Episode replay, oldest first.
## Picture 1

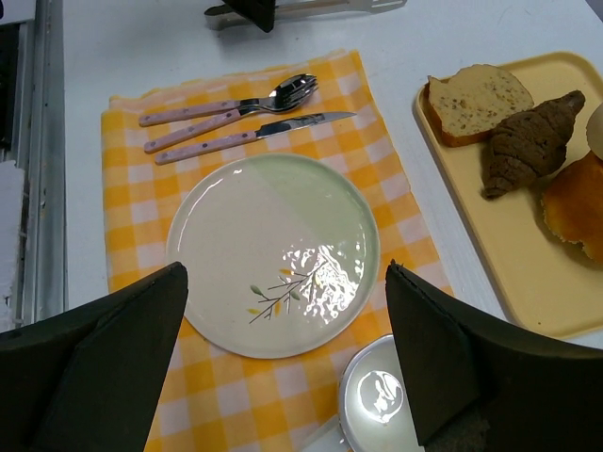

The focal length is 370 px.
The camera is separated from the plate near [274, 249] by 0.369 meters.
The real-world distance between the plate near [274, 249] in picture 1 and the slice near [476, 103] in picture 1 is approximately 0.274 meters.
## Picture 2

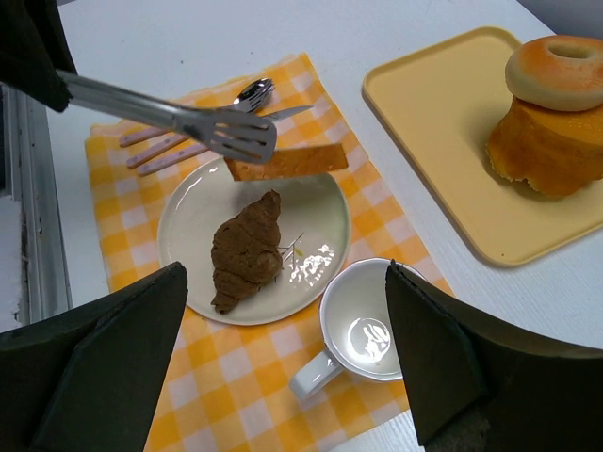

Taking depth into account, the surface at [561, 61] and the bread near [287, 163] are 0.259 meters apart.
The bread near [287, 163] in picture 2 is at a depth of 0.328 meters.
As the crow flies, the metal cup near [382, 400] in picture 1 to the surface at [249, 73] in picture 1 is 0.393 meters.
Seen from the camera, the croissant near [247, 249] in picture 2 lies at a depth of 0.339 meters.
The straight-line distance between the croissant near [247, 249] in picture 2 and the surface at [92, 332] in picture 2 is 0.258 meters.
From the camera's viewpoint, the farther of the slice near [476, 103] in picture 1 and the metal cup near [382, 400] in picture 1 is the slice.
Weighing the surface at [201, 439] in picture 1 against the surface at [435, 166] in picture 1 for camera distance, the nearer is the surface at [201, 439] in picture 1.
